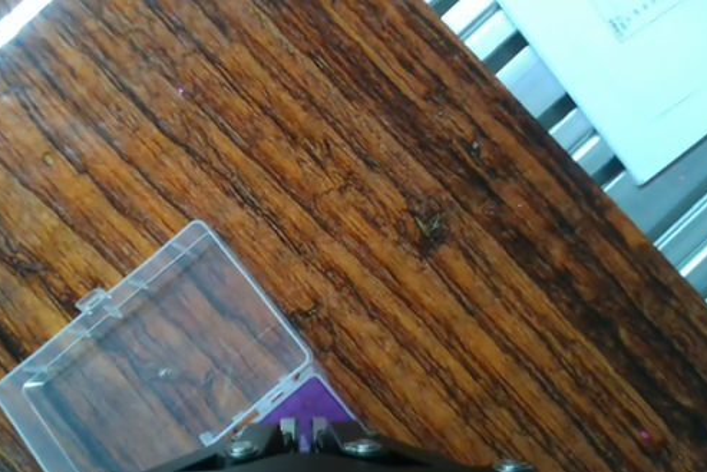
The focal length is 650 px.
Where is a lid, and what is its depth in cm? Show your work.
Position in the image: (172, 356)
Opposite edges: (32, 451), (262, 291)
Span in pixels = sqrt((262 - 32)^2 + (451 - 291)^2) = 280 px
Actual span: about 13.5 cm
Depth = focal length * actual span / span in pixels = 650 * 13.5 / 280 = 31.3 cm
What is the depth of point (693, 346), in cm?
32.6
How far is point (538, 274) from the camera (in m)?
0.325
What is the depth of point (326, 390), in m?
0.280
